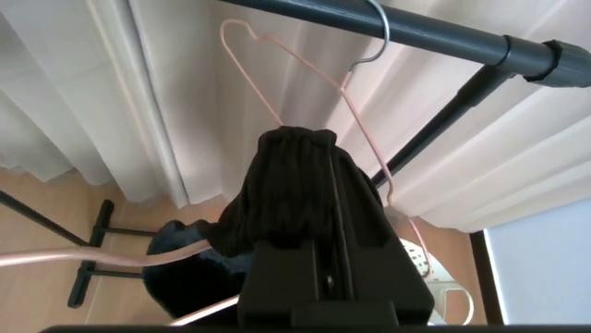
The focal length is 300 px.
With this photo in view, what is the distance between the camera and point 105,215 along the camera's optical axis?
48.38 inches

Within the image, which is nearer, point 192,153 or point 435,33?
point 435,33

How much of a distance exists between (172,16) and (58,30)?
25.8 cm

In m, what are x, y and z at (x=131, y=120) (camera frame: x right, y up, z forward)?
(-0.500, 0.143, 0.919)

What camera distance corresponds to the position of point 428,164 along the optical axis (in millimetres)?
922

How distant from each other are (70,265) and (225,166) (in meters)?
0.696

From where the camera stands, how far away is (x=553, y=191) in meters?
0.974

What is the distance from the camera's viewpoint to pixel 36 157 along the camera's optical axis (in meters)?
1.150

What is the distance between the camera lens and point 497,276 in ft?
4.138

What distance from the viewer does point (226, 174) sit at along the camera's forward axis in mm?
1195

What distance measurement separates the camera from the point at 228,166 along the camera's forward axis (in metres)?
1.128

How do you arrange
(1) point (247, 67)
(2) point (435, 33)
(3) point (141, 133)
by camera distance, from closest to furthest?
1. (2) point (435, 33)
2. (1) point (247, 67)
3. (3) point (141, 133)

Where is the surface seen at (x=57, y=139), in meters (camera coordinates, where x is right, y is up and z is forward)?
(-0.783, 0.091, 0.978)

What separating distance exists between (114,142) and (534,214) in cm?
156.8

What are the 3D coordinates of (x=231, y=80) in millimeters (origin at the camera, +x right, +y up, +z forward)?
(-152, 218, 745)

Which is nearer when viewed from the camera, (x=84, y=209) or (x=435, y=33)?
(x=435, y=33)

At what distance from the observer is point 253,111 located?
803mm

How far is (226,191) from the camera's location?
1335 mm

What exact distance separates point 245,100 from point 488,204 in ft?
3.307

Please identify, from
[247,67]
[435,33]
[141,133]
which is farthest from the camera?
[141,133]

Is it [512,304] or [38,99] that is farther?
[512,304]

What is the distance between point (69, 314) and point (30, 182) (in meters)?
0.600

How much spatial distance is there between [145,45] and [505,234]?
4.917 ft
